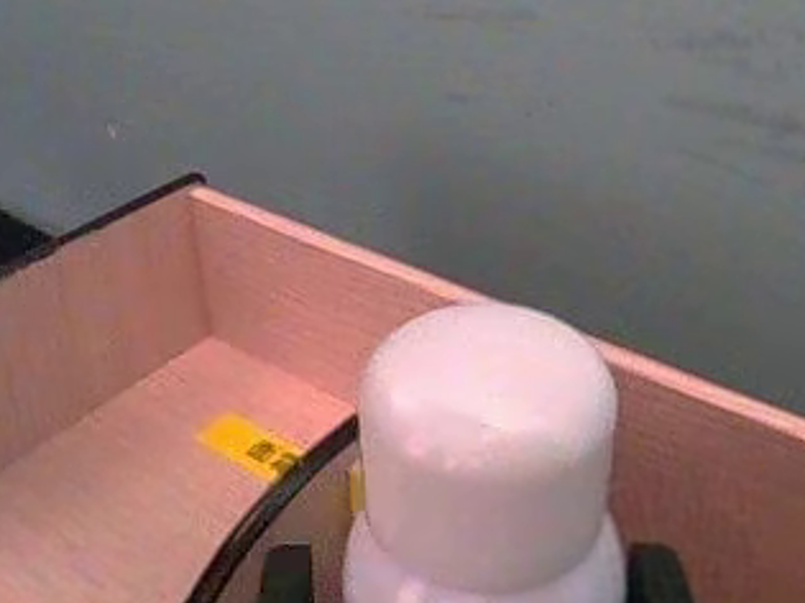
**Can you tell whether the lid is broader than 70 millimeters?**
no

